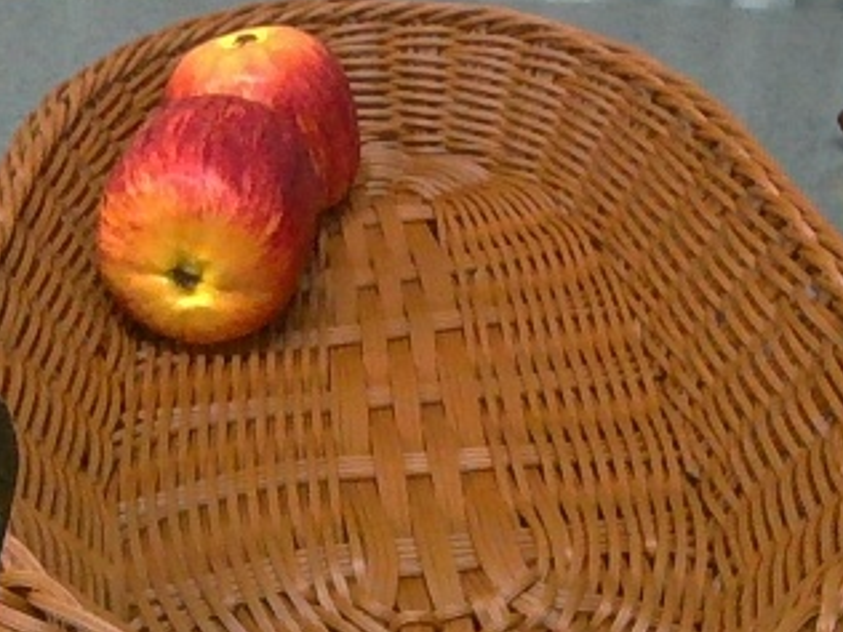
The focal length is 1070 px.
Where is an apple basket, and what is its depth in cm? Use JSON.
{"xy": [518, 526], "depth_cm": 27.4}
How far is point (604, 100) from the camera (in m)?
0.401
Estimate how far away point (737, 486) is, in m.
0.272
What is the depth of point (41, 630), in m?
0.177
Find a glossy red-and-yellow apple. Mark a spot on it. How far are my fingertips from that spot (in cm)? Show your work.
Where the fingertips would meet: pixel (442, 413), depth ~ 10.2 cm
Glossy red-and-yellow apple: pixel (209, 201), depth ~ 30.0 cm
Ahead = object depth - fingertip depth = 30.0 - 10.2 = 19.8 cm
Right of the fingertips ~ -4.8 cm
Down from the fingertips ~ -1.8 cm
Total distance = sqrt(ahead**2 + right**2 + down**2) = sqrt(19.8**2 + (-4.8)**2 + (-1.8)**2) = 20.5 cm
